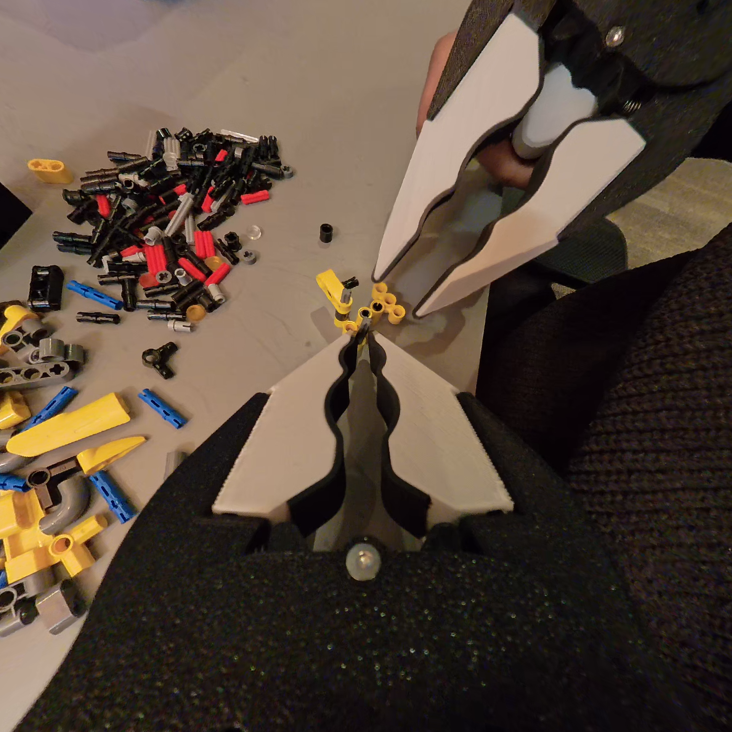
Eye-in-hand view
> For this image, determine the depth of the dark pin located at [363, 325].
1: 15.2 cm 2: 25.2 cm
1
> depth of the surface at [60, 501]
1: 18.9 cm 2: 12.2 cm
2
> distance the surface at [67, 162] and the dark pin located at [363, 325]
1: 13.2 cm 2: 39.2 cm 3: 19.0 cm 4: 27.3 cm
3
> From where the camera sits, does the surface at [436, 398] lie nearer than the surface at [306, 228]?
1: No 2: Yes
2
